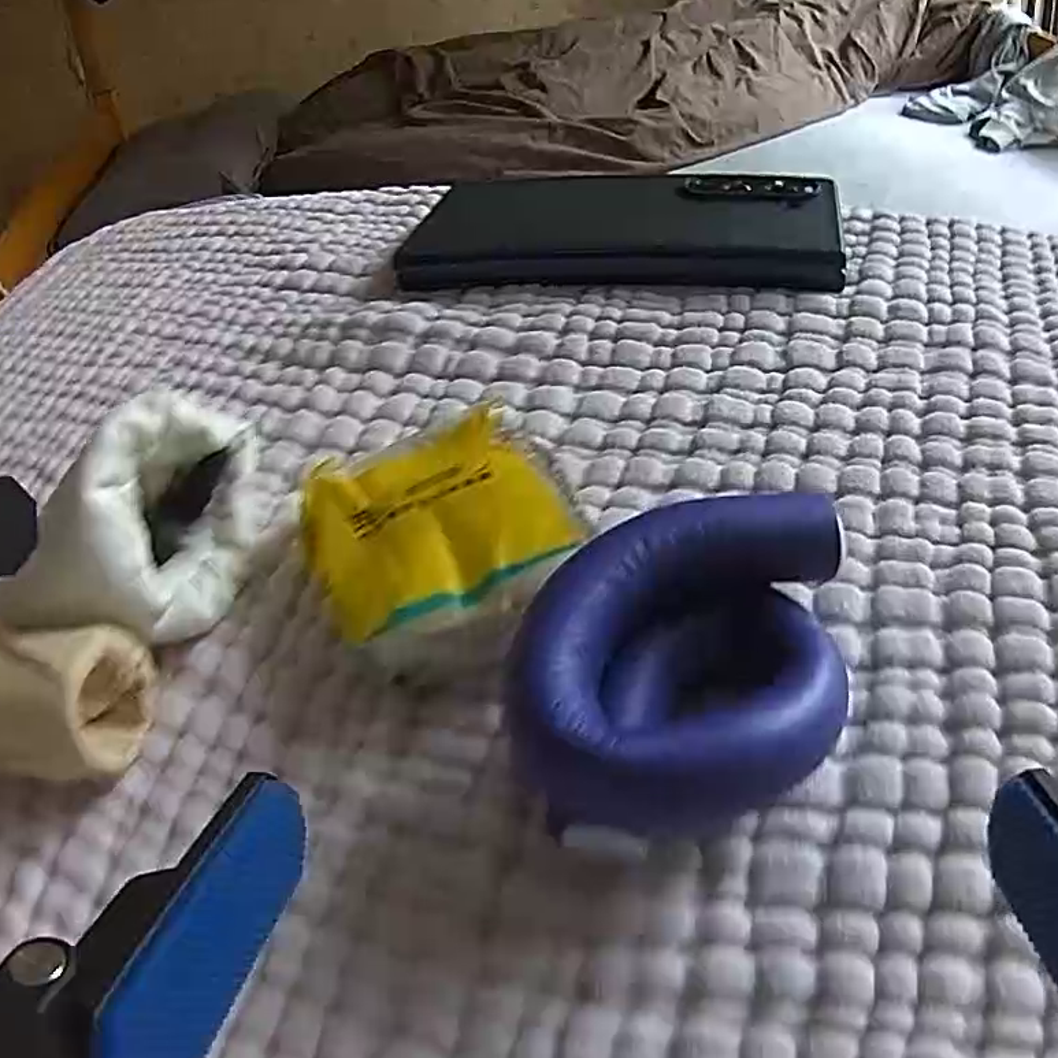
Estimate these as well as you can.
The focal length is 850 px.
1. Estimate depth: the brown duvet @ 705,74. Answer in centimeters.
Somewhere near 149.2 centimeters.
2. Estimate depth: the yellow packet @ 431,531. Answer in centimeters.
Somewhere near 17.6 centimeters.
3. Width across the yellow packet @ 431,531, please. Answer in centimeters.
About 5.8 centimeters across.
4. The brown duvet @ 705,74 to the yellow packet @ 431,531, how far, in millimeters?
Close to 1630 millimeters.
